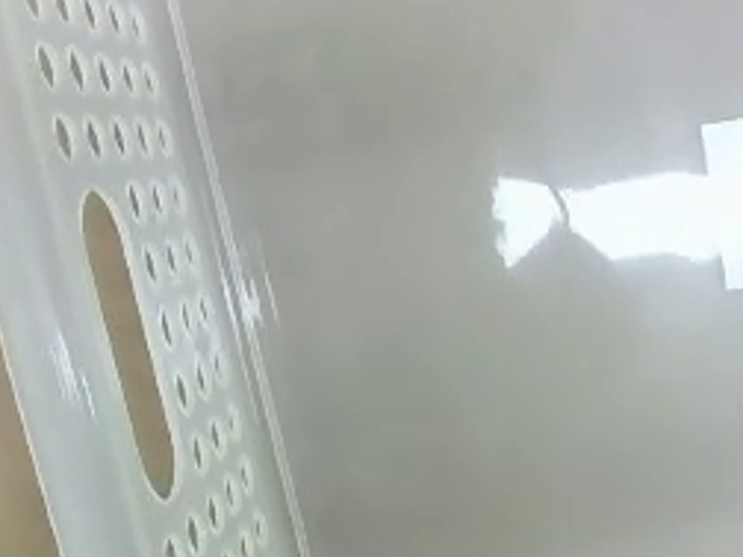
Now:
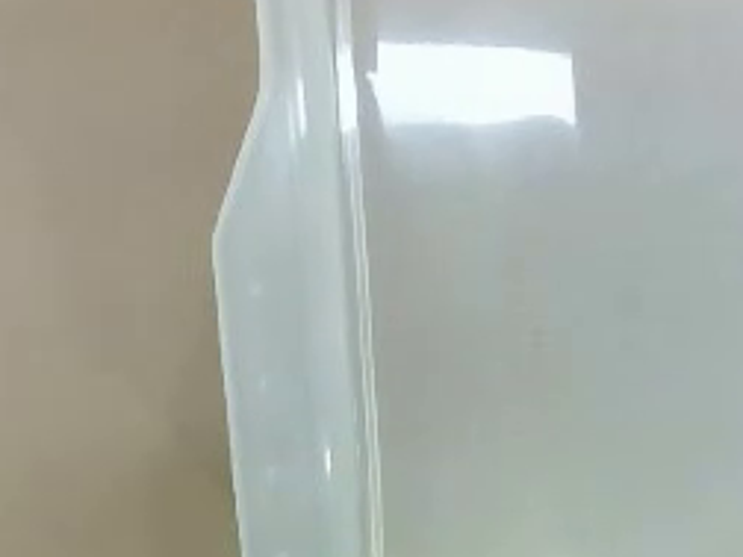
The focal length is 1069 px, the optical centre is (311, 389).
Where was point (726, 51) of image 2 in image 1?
out of view
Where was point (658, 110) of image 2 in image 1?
out of view
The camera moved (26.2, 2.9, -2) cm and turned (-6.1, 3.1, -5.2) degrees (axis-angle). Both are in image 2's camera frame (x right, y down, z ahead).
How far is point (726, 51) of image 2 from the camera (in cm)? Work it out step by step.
Match in image 1: out of view, so can't triangulate
Estimated depth ≈ 19.8 cm
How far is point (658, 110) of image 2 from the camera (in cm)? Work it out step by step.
Match in image 1: out of view, so can't triangulate
Estimated depth ≈ 20.3 cm
